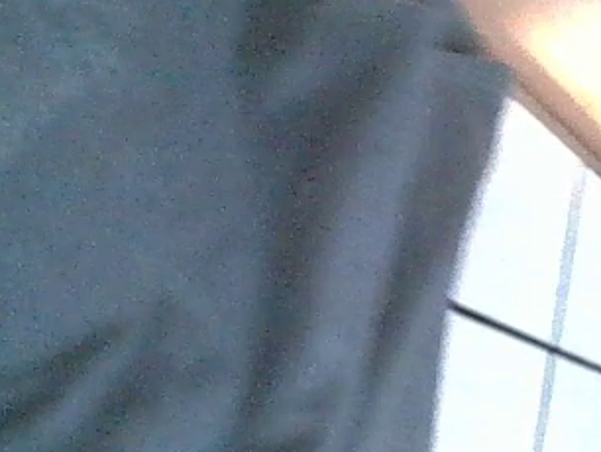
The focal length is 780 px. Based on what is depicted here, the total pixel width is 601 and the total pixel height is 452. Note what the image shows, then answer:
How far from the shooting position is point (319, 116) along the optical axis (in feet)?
0.808

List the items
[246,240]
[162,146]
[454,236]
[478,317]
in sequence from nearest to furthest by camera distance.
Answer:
[162,146]
[246,240]
[454,236]
[478,317]

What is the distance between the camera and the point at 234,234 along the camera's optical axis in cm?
22.4

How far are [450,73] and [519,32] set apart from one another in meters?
0.052

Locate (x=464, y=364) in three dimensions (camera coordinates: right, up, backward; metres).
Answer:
(0.067, -0.057, -0.312)

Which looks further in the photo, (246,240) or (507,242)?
(507,242)

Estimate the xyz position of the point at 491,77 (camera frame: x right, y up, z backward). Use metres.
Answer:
(0.073, 0.056, -0.292)

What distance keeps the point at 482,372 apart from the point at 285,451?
125 millimetres

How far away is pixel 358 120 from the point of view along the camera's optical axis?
0.810 feet

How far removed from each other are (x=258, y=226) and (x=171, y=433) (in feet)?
0.206

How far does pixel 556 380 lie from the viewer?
373mm

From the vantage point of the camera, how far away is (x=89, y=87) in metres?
0.191

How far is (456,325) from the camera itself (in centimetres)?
30.8

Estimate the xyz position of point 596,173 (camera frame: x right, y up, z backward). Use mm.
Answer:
(157, 28, -402)

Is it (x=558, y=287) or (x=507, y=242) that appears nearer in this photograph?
(x=507, y=242)

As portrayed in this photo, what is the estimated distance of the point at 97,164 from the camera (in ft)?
0.631

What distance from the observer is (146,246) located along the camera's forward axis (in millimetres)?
203

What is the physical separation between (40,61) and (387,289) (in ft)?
0.467

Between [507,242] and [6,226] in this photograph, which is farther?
[507,242]

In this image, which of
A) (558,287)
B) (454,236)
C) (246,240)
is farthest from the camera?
(558,287)

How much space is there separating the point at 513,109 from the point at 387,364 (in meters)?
0.134

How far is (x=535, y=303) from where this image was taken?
355 millimetres
